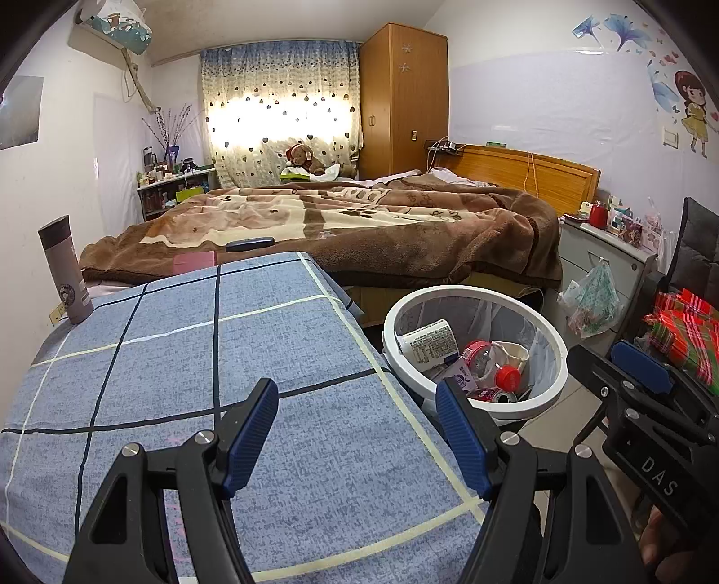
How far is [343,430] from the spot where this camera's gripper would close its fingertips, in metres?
0.100

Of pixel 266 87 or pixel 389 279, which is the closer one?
pixel 389 279

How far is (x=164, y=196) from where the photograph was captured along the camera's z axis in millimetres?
1901

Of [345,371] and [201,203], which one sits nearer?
[345,371]

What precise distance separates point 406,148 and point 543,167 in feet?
3.727

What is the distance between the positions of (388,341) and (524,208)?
3.353 ft

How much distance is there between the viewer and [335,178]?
7.543ft

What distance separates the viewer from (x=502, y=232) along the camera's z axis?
803mm

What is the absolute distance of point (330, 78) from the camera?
1988 mm

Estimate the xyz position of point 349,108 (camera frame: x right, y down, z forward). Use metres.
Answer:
(-0.057, -1.993, 2.201)

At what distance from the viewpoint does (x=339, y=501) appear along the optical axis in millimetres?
157

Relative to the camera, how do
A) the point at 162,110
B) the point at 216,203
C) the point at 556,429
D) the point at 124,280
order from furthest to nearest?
the point at 162,110
the point at 216,203
the point at 556,429
the point at 124,280

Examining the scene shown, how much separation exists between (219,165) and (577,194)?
2737 mm

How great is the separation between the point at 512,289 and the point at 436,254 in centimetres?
37.9

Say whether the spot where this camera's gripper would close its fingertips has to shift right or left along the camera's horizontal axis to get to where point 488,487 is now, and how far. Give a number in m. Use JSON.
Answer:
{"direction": "right", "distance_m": 0.037}

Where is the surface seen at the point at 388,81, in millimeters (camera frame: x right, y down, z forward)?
(258, -1798, 1615)

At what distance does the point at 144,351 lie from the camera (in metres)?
0.280

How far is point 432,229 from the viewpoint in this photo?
802mm

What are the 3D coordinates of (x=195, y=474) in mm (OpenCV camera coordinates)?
(-42, 44, 55)

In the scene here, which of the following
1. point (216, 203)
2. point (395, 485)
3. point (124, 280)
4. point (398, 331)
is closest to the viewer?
point (395, 485)

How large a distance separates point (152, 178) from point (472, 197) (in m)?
2.458

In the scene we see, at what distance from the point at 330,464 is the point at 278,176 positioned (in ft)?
9.051

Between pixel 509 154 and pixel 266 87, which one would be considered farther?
pixel 266 87

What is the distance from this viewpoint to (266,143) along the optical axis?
222.4 cm

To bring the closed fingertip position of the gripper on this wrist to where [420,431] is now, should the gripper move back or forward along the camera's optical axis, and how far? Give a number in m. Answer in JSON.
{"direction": "forward", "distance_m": 0.076}

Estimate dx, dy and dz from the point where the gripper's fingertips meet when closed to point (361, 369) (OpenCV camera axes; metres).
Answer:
(0.006, 0.024, 0.139)

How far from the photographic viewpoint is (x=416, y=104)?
5.691 ft
